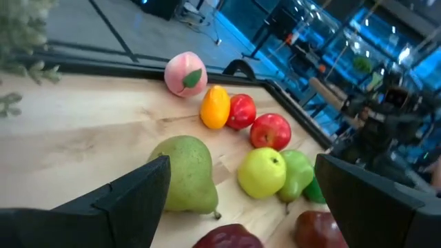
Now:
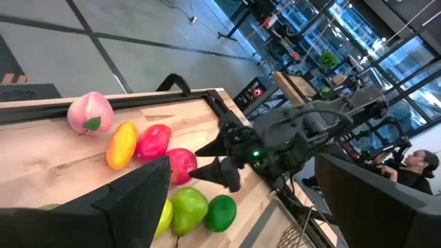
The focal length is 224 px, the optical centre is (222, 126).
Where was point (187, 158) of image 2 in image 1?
[282, 122]
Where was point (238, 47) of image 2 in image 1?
[262, 65]
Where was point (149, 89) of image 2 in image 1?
hidden
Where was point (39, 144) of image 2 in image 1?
[143, 97]
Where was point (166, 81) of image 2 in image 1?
[229, 66]
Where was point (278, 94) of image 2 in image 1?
[311, 103]
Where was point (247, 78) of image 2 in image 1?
hidden
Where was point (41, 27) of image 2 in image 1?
[90, 50]
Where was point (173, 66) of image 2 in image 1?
hidden
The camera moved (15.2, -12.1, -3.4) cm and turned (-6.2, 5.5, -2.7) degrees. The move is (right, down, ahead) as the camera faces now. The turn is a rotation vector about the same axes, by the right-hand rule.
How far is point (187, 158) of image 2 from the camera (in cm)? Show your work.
Same point in image 1: (282, 122)
Lens distortion: small
With the camera's turn undone = (282, 122) rotated by (6.2, -5.5, 2.7) degrees = (260, 100)
Disparity in x = 260 − 187 = 73 px
Pixels from centre = 260 − 222 = 38 px
Depth = (focal length × move right − pixels from centre × move ahead) ÷ disparity = (224 × 15.2 − 38 × (-3.4)) ÷ 73 = (3404.8 − (-129.2)) ÷ 73 = 3534 ÷ 73 = 48.4 cm
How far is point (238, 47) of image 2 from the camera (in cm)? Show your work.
Same point in image 1: (262, 65)
Lens distortion: small
With the camera's turn undone = (262, 65) rotated by (6.2, -5.5, 2.7) degrees = (245, 41)
Disparity in x = 245 − 238 = 7 px, too small to triangulate
Depth ≈ 517.6 cm
